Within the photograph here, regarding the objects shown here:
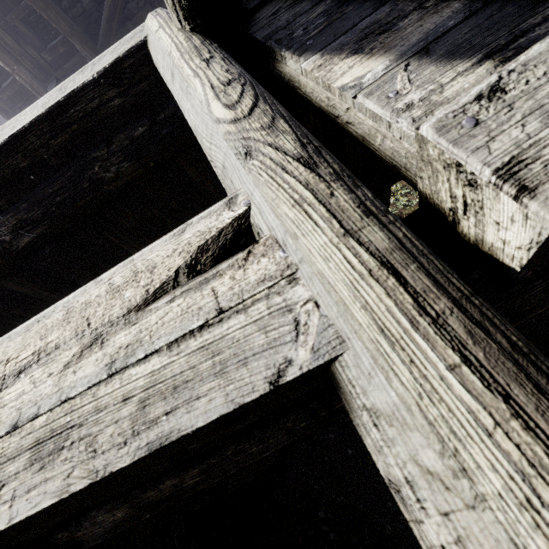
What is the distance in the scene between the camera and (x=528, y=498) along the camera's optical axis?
14.3 inches

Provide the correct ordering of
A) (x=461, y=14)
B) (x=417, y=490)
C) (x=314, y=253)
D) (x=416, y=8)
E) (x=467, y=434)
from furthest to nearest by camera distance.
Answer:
1. (x=416, y=8)
2. (x=461, y=14)
3. (x=314, y=253)
4. (x=417, y=490)
5. (x=467, y=434)

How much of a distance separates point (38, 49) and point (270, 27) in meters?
14.2

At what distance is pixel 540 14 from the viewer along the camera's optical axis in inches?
34.2

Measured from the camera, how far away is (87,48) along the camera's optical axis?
842 centimetres

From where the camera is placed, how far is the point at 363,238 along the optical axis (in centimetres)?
62

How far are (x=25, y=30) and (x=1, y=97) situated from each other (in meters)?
2.71

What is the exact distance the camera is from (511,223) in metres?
0.59

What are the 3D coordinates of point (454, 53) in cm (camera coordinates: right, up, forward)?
(61, 75, 93)

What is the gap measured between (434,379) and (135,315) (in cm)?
77

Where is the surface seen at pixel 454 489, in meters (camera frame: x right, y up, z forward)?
(0.27, -0.32, 0.41)

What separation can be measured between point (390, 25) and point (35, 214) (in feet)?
9.72

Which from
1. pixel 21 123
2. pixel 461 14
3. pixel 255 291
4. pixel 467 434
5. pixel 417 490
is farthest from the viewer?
pixel 21 123

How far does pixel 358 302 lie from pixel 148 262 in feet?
2.27

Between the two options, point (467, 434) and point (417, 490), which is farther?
point (417, 490)

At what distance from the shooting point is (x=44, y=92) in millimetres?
9242

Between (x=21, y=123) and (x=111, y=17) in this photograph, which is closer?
(x=21, y=123)

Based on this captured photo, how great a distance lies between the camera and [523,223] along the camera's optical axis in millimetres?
560

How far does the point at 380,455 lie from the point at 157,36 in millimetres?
2362

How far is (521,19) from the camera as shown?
888 millimetres

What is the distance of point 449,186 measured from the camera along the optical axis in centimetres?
73

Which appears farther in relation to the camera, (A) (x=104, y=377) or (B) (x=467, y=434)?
(A) (x=104, y=377)

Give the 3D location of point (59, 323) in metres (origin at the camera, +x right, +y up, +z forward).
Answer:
(-0.74, -0.17, 0.95)
